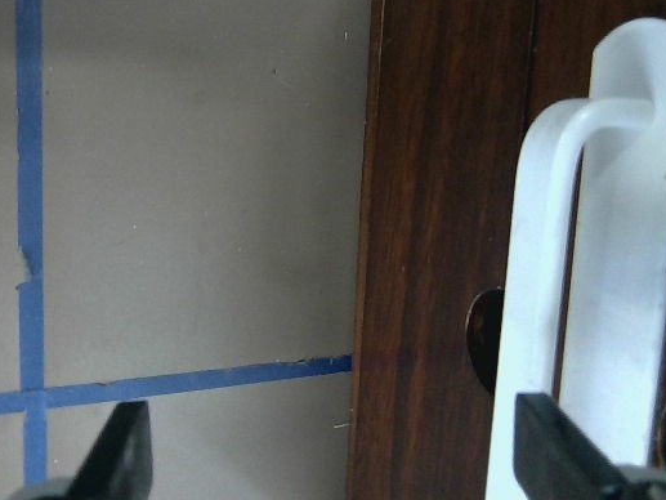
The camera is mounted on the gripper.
[request] where's the white handle from the tool tip, lateral vertical and depth
In centimetres, please. Leave out the unit. Use signs: + is left and up and forward.
[reply] [-7.9, +7.6, +0.1]
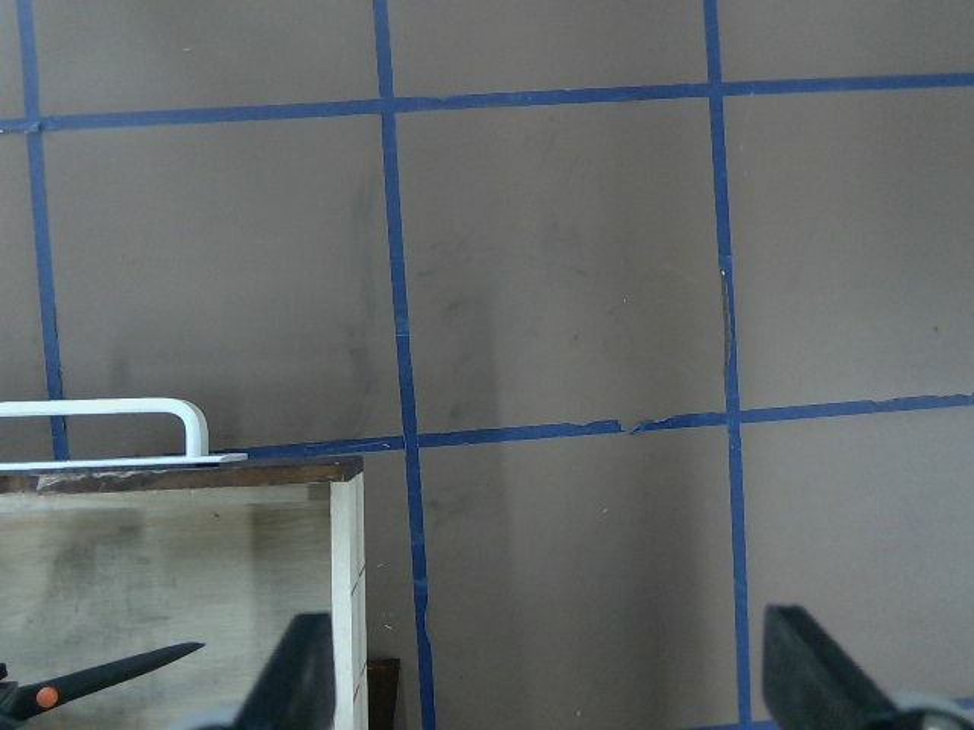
[request] where's the orange pivot rivet from the tool tip, lateral vertical and depth
In centimetres, please. Leave out the unit. Use signs: + is left and up and forward.
[reply] [+23.2, -12.4, +17.9]
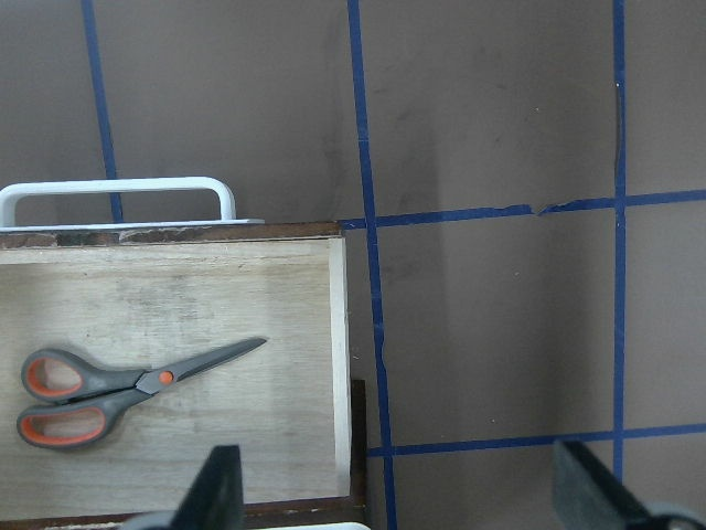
[request] where's the white handle from the tool tip, lateral vertical and depth
In centimetres, please. Leave out the unit. Use signs: + is left and up and forward.
[reply] [+25.4, +9.0, +20.6]
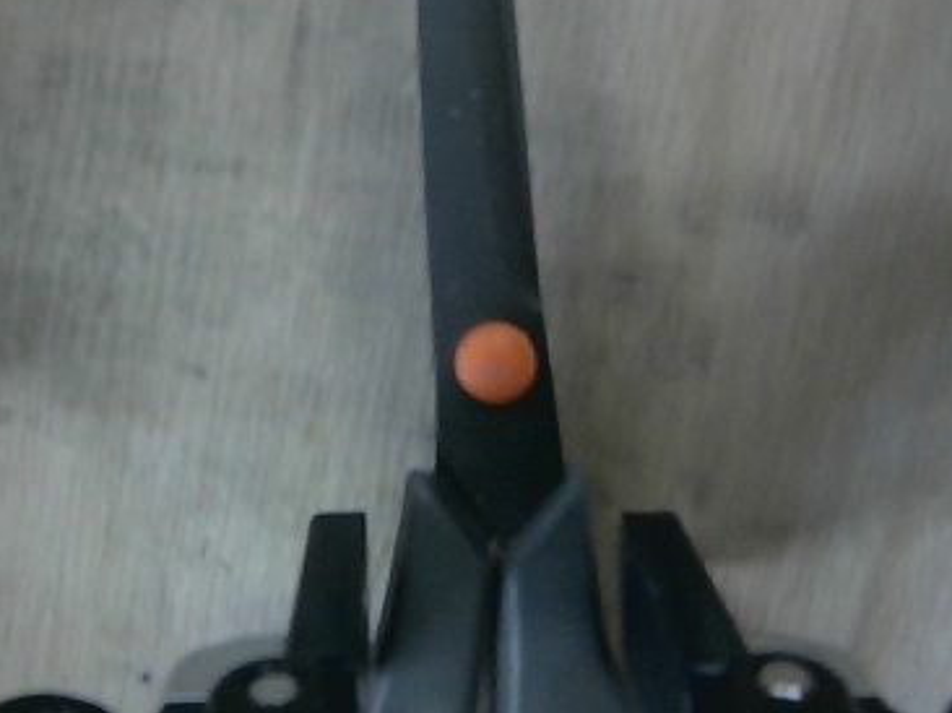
[request] where's the orange pivot rivet located at column 492, row 363 from the tool tip, lateral vertical and depth
In centimetres, please. Leave out the unit. Use signs: + is left and up and forward.
[reply] [+0.2, +4.5, -1.5]
